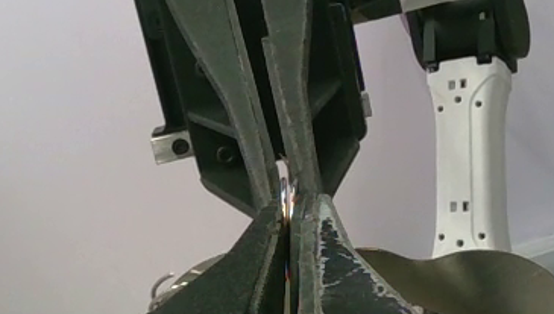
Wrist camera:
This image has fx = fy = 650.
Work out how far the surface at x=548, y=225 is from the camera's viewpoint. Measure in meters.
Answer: Somewhere near 0.815 meters.
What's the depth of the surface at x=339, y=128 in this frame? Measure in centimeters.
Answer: It's about 21.6 centimeters away.
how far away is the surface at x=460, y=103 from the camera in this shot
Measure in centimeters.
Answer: About 53.3 centimeters from the camera.
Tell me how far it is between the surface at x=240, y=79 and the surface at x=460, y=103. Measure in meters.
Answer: It's about 0.397 meters.
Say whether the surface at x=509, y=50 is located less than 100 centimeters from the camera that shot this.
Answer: yes
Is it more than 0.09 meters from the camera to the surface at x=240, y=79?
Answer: yes
